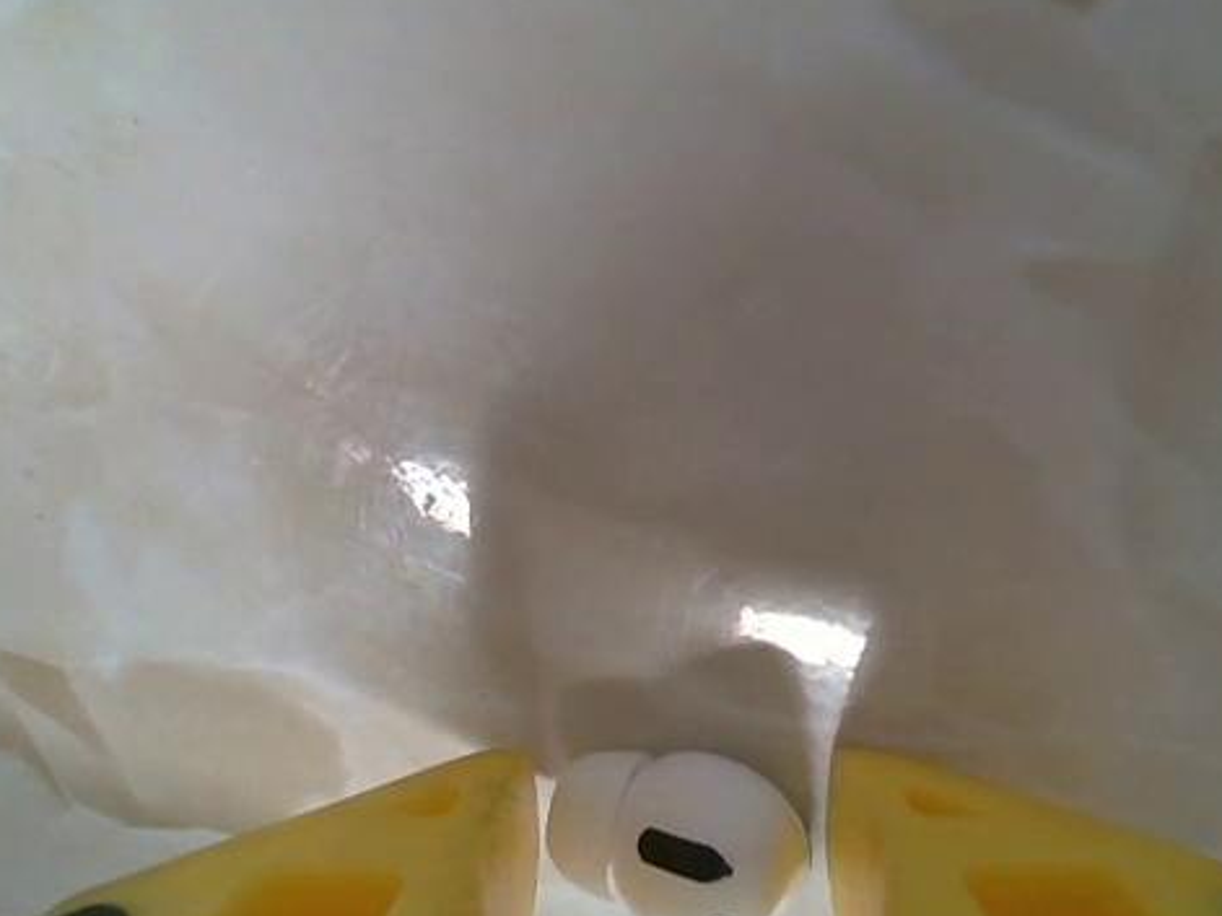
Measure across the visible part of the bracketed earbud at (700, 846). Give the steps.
Real span: about 1.6 cm
Endpoints: (625, 904), (775, 789)
Span in the image = sqrt((775 - 625)^2 + (904 - 789)^2) = 189 px
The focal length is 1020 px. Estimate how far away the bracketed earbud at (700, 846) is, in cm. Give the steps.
Distance from the camera = focal length * real span / span in the image = 1020 * 1.6 / 189 = 8.6 cm
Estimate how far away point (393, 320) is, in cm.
8.1
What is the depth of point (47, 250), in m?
0.085
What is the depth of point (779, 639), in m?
0.087
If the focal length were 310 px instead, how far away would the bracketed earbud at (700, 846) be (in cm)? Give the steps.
Distance from the camera = focal length * real span / span in the image = 310 * 1.6 / 189 = 2.6 cm
